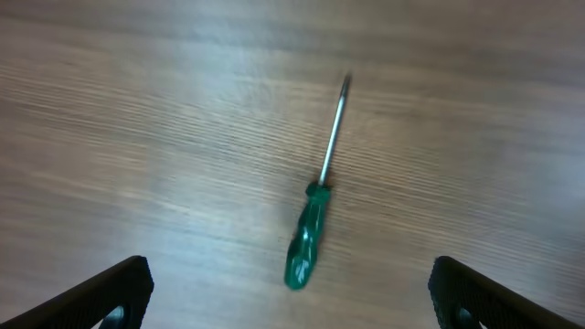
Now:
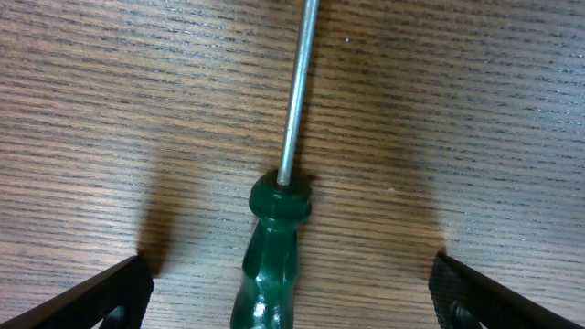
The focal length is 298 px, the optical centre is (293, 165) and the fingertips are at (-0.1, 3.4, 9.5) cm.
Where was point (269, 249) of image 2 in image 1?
[312, 215]
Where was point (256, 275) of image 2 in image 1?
[306, 227]
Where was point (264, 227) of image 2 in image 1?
[310, 202]
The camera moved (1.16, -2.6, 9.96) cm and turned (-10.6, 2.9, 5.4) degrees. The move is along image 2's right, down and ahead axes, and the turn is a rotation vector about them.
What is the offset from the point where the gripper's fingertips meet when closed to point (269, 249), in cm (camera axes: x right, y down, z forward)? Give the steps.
Same point in image 1: (312, 215)
Lens distortion: small
With the camera's turn undone = (312, 215) rotated by (10.6, -2.9, -5.4) degrees = (299, 158)
Disparity in y = 158 - 249 = -91 px
Pixels from centre = 158 - 165 = -7 px
Depth = (focal length × move down - pixels from centre × move ahead) / disparity = (298 × (-2.6) - (-7) × 9.96) / (-91) = (-774.8 - (-69.72)) / (-91) = -705.08 / (-91) = 7.7 cm
Right of the camera = (x - centre x) × depth / focal length = (269 - 293) × 7.7 / 298 = -0.6 cm
Down from the camera = (y - centre y) × depth / focal length = (249 - 165) × 7.7 / 298 = 2.2 cm
Offset = (right, down, depth) - fingertips = (-0.6, 2.2, 7.7) - (-0.1, 3.4, 9.5) = (-0.5, -1.2, -1.8) cm
Between the fingers? no
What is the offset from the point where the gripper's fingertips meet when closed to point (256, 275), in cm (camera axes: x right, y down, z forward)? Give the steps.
Same point in image 1: (306, 227)
Lens distortion: small
With the camera's turn undone = (306, 227) rotated by (10.6, -2.9, -5.4) degrees = (294, 170)
Disparity in y = 170 - 275 = -105 px
Pixels from centre = 170 - 165 = 5 px
Depth = (focal length × move down - pixels from centre × move ahead) / disparity = (298 × (-2.6) - 5 × 9.96) / (-105) = (-774.8 - 49.8) / (-105) = -824.6 / (-105) = 7.9 cm
Right of the camera = (x - centre x) × depth / focal length = (256 - 293) × 7.9 / 298 = -1.0 cm
Down from the camera = (y - centre y) × depth / focal length = (275 - 165) × 7.9 / 298 = 2.9 cm
Offset = (right, down, depth) - fingertips = (-1.0, 2.9, 7.9) - (-0.1, 3.4, 9.5) = (-0.9, -0.5, -1.6) cm
Between the fingers? maybe
